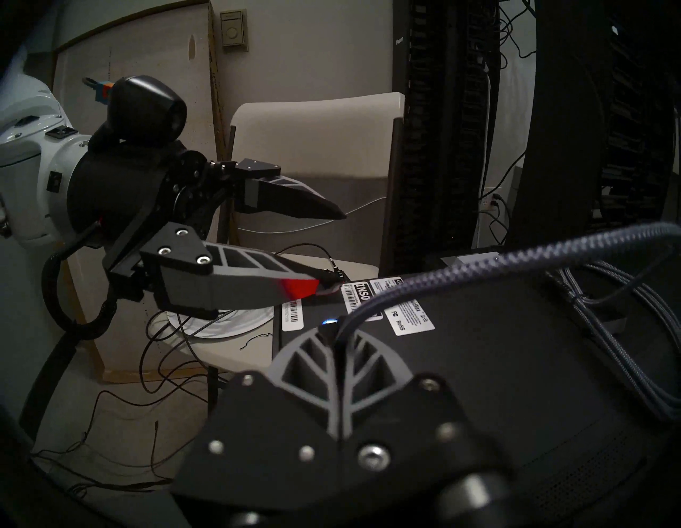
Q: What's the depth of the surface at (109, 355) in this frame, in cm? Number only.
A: 86.2
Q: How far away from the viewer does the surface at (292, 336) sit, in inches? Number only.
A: 7.1
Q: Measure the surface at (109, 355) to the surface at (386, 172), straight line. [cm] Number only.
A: 119.9
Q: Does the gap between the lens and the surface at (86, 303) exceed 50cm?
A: Yes.
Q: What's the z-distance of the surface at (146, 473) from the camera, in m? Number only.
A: 0.569
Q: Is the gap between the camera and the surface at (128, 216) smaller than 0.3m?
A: Yes.
